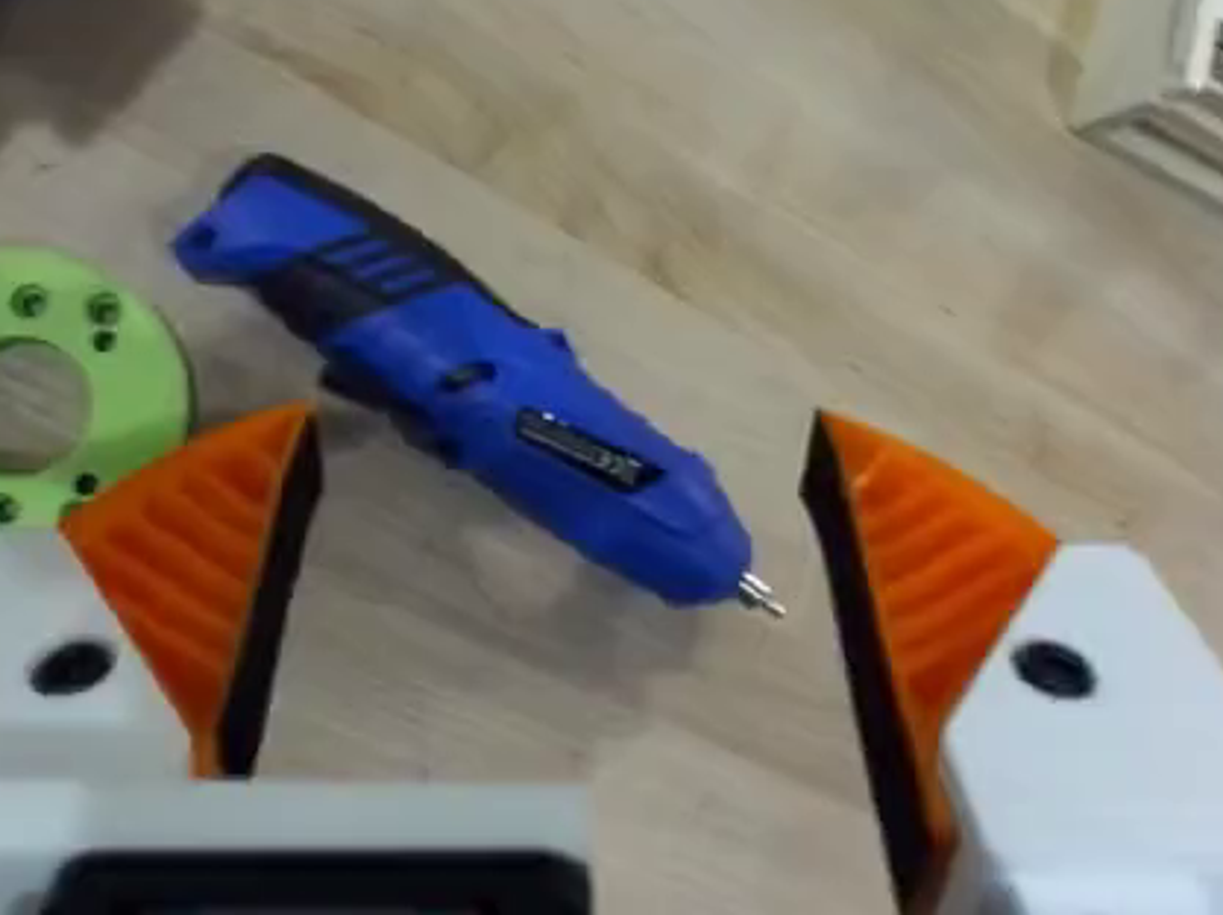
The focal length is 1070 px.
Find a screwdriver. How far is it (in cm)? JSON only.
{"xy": [467, 403], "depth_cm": 31.2}
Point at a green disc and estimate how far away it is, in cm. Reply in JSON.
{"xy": [16, 403], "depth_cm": 31.4}
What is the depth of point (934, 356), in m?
0.418
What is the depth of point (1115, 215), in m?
0.454
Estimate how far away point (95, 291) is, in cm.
30.4
